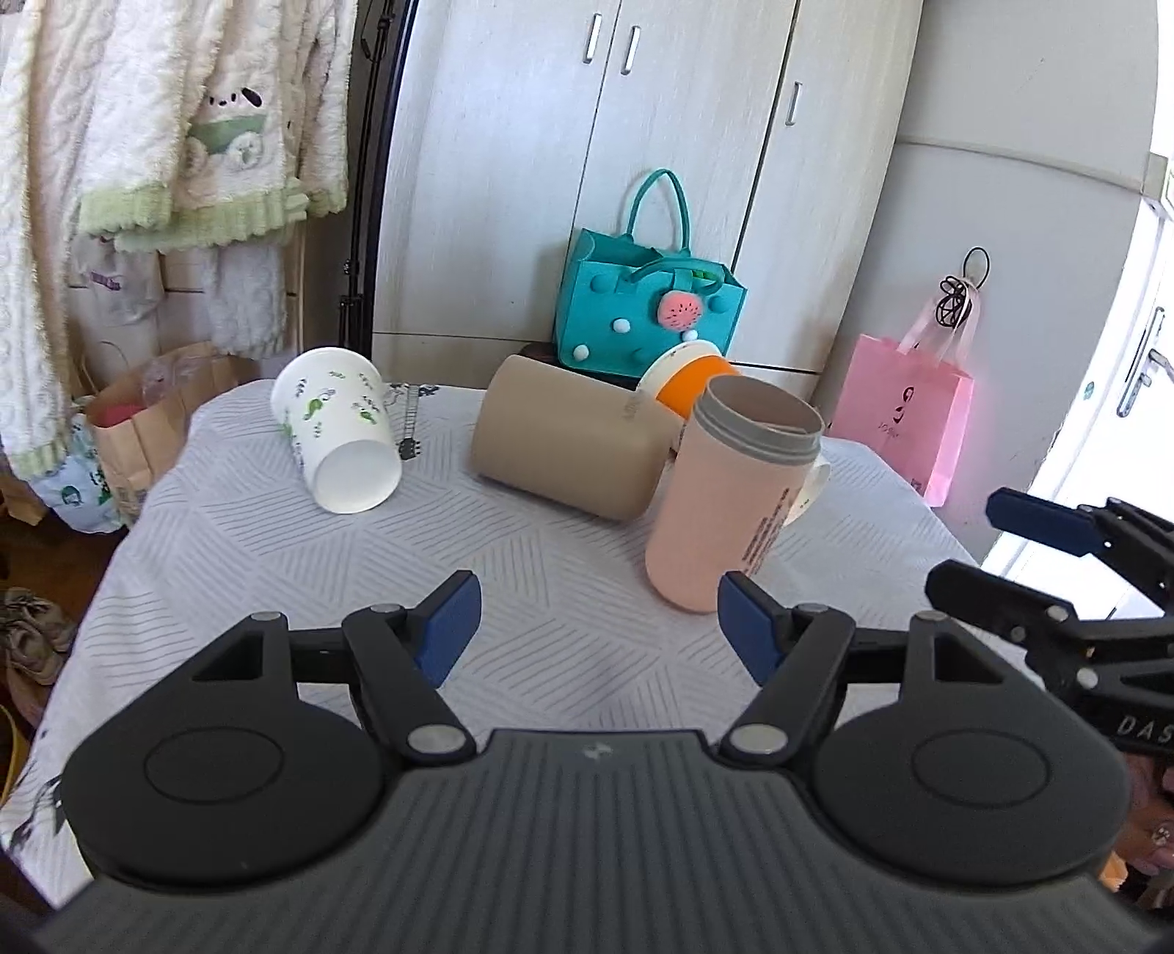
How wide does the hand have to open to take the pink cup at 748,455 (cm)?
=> 5.8 cm
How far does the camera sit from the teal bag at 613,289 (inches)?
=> 33.0 in
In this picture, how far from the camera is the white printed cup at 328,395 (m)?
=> 0.277 m
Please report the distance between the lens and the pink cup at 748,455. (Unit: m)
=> 0.227 m
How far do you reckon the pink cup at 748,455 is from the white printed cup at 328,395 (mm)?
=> 220 mm
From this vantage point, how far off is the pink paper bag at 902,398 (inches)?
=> 37.8 in
